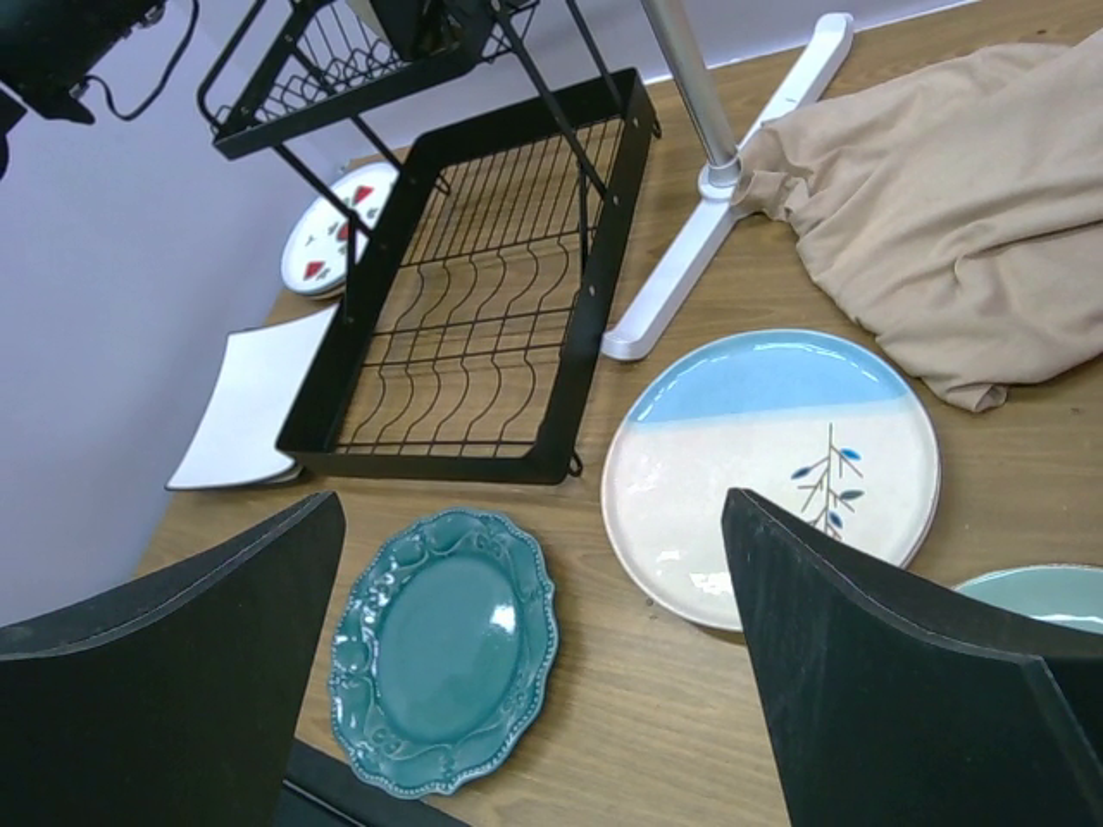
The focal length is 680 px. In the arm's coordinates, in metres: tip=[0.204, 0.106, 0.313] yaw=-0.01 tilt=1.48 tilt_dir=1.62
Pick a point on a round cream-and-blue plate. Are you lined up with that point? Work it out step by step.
Round cream-and-blue plate: at (798, 417)
Spot straight below the gripper: (805, 713)
Error right in the picture ≈ 0.032 m
Error up in the picture ≈ 0.175 m
Picture right, in the arm's axes = (cos(yaw), sin(yaw)) = (cos(-0.01), sin(-0.01)) = (1.000, -0.010)
Picture up, in the arm's axes = (-sin(yaw), cos(yaw)) = (0.010, 1.000)
Move = error right * picture right + error up * picture up = 0.032 * (1.000, -0.010) + 0.175 * (0.010, 1.000) = (0.034, 0.175) m
Goal = tip + move = (0.204, 0.106) + (0.034, 0.175) = (0.238, 0.281) m
Distance to move = sqrt(0.034^2 + 0.175^2) = 0.178 m
Lined up (within 0.02 m)? 0.178 >= 0.02, so no
